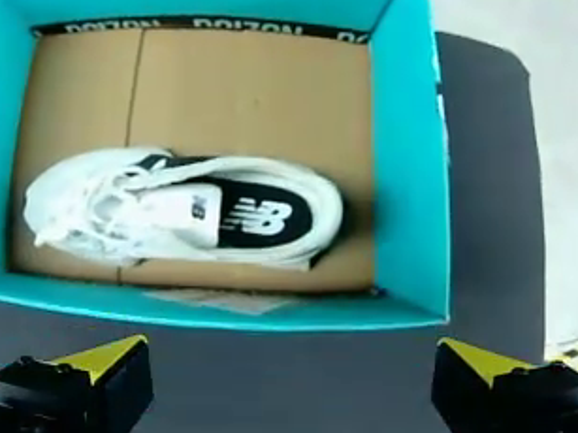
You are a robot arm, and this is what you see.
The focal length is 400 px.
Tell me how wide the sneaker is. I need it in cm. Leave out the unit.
7.6
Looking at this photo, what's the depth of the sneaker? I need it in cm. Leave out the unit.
29.1
